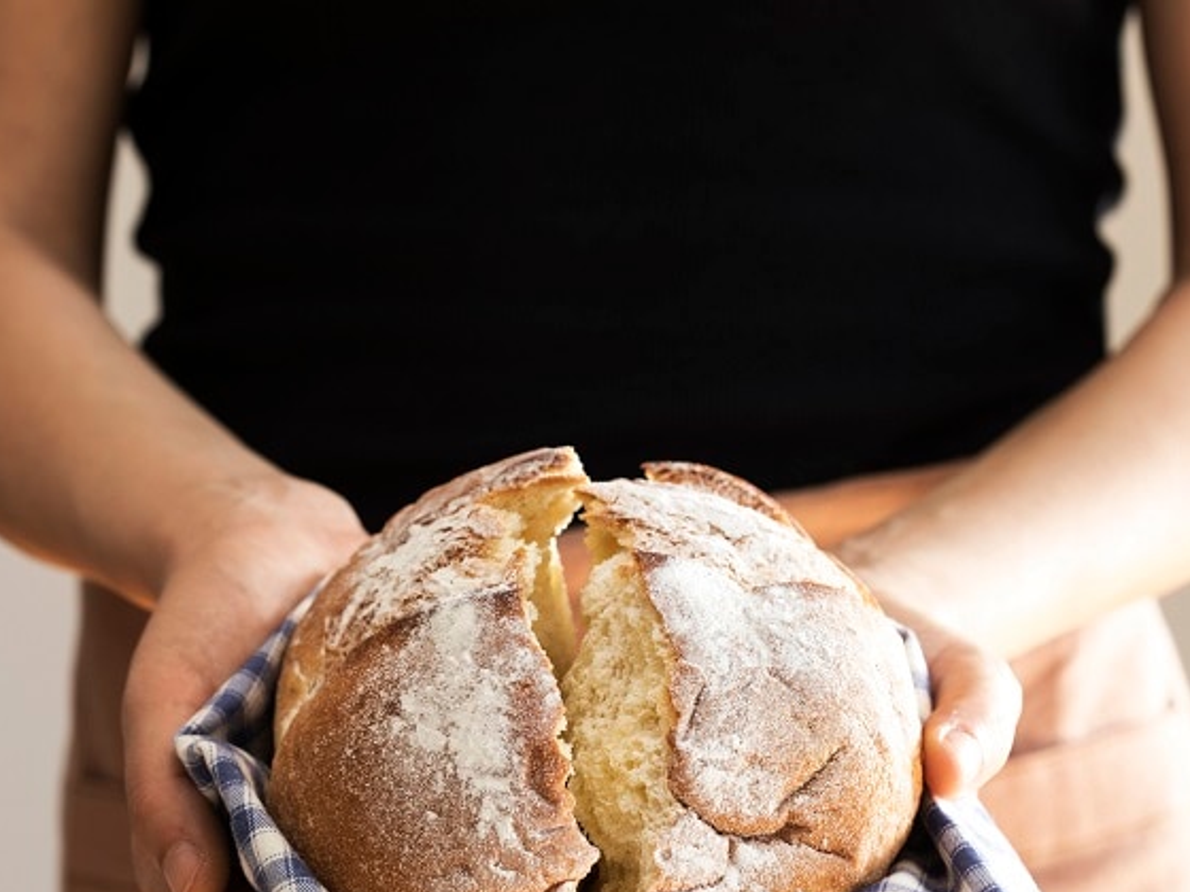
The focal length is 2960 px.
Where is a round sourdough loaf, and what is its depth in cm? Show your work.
Location: (593, 729)
Edges: (281, 742), (919, 716)
Span in the image = √((919 − 281)² + (742 − 716)²) = 639 px
Real span ≈ 20.0 cm
Distance from the camera = focal length × real span ÷ span in the image = 2960 × 20.0 ÷ 639 = 92.6 cm
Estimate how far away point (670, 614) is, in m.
0.933
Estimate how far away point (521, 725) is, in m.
0.910
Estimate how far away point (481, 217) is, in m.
1.190
